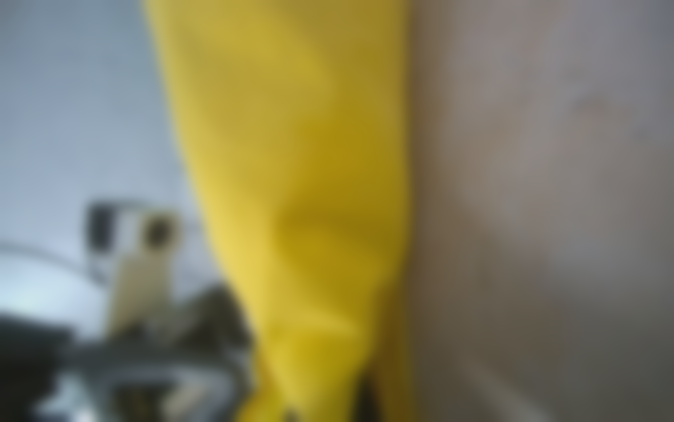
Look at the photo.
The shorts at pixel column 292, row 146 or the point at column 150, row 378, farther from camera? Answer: the point at column 150, row 378
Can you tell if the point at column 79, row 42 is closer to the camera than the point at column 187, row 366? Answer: no
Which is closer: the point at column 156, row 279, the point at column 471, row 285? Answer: the point at column 471, row 285
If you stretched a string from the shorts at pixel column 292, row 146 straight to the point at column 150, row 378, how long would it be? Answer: 143 millimeters
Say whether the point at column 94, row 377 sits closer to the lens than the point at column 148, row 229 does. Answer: yes
